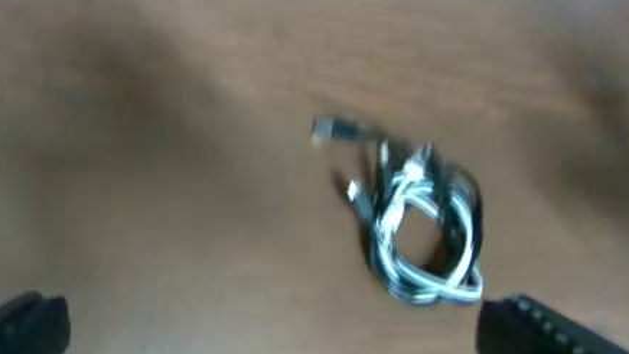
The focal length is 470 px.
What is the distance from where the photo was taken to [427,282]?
0.307 metres

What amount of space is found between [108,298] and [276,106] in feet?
0.522

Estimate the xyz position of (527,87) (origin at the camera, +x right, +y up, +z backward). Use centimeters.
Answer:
(19.2, 8.2, -43.8)

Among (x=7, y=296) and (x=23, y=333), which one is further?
(x=7, y=296)

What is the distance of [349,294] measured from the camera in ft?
1.004

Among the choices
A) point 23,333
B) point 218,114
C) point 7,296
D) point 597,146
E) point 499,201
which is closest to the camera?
point 23,333

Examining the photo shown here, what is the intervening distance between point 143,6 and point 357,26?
6.45 inches

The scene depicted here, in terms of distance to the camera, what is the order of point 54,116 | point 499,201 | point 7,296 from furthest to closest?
point 499,201
point 54,116
point 7,296

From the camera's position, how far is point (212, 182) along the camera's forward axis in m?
0.285

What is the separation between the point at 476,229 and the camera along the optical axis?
1.097ft

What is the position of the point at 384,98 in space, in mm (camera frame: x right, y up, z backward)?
(53, 60, -361)

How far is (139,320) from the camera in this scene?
0.811ft

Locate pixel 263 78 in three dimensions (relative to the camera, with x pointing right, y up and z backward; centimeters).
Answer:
(-3.6, 6.8, -32.0)

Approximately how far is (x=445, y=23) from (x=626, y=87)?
23.2 centimetres

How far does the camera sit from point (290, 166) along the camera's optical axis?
311mm

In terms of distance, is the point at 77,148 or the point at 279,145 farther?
the point at 279,145

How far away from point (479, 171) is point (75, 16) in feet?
1.028

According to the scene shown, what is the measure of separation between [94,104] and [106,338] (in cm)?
13.1

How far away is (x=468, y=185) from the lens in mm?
374

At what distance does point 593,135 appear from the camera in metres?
0.461

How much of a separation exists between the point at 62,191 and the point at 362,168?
0.194 metres

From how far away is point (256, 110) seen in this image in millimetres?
311

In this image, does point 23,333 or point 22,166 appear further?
point 22,166
